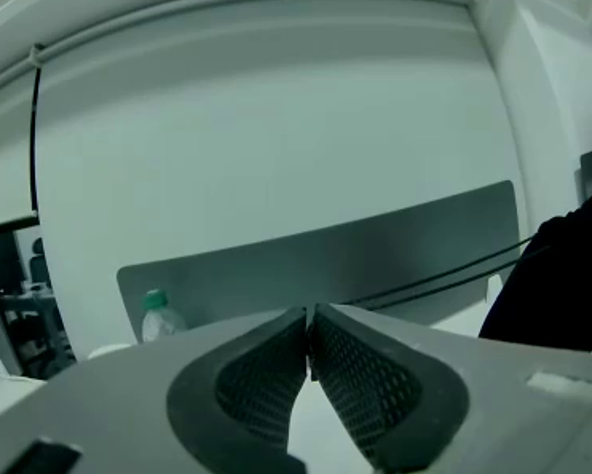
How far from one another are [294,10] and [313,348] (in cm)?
88.4

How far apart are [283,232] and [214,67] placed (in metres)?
0.518

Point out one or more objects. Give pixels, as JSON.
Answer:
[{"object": "strings", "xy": [441, 273]}, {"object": "bag", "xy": [572, 272]}]

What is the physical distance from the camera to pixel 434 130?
64.9cm

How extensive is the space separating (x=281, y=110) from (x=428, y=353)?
668mm

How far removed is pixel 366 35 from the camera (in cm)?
58.6

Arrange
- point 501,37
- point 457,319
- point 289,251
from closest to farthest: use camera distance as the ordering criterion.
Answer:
1. point 289,251
2. point 457,319
3. point 501,37

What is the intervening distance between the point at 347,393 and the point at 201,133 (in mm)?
674

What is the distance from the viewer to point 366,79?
23.98 inches

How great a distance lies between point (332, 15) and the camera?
1.862 ft

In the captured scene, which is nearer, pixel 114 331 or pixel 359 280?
pixel 359 280

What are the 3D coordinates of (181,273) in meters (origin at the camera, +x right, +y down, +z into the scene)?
(-0.182, 0.063, 0.377)

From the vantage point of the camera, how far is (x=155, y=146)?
0.596 metres

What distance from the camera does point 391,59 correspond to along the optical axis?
60.4 cm

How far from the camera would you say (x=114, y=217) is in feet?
2.027

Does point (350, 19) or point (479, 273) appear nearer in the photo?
point (479, 273)

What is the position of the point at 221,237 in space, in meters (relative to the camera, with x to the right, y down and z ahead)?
(-0.201, 0.003, 0.647)

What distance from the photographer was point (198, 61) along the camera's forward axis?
567 mm
